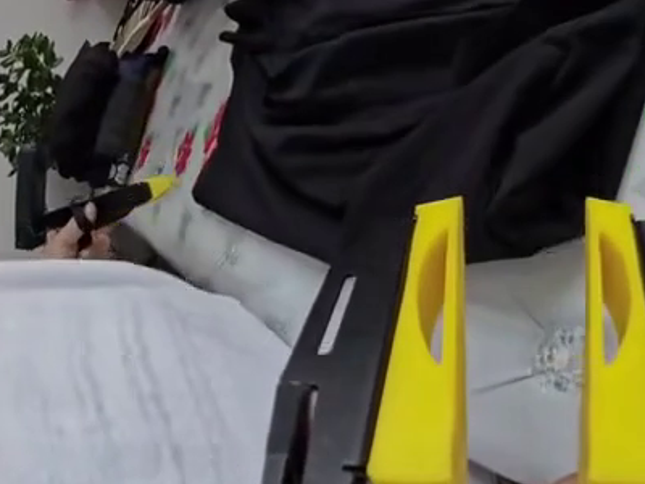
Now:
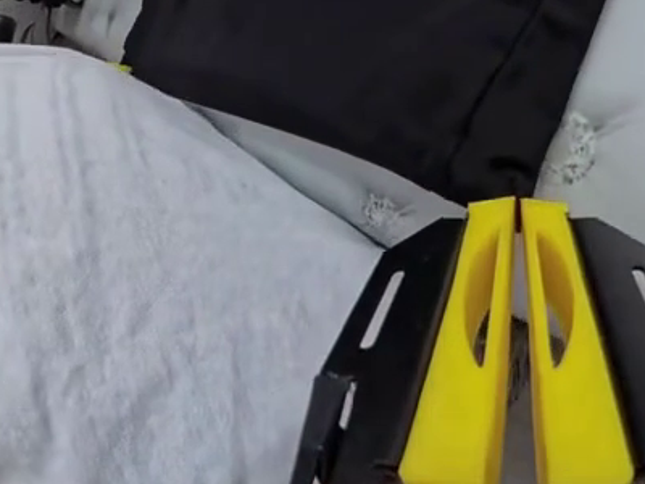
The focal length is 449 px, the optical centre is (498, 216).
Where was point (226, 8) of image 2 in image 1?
[267, 224]
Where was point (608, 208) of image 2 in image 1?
hidden
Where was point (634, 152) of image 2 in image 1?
hidden
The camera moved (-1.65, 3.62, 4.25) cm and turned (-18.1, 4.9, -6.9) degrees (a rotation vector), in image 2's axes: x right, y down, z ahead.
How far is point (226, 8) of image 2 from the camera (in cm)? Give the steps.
In image 1: (267, 224)
Lens distortion: too large to triangulate
Estimated depth ≈ 33.9 cm
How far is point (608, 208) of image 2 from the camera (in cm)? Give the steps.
In image 1: hidden, so can't triangulate
Estimated depth ≈ 20.1 cm
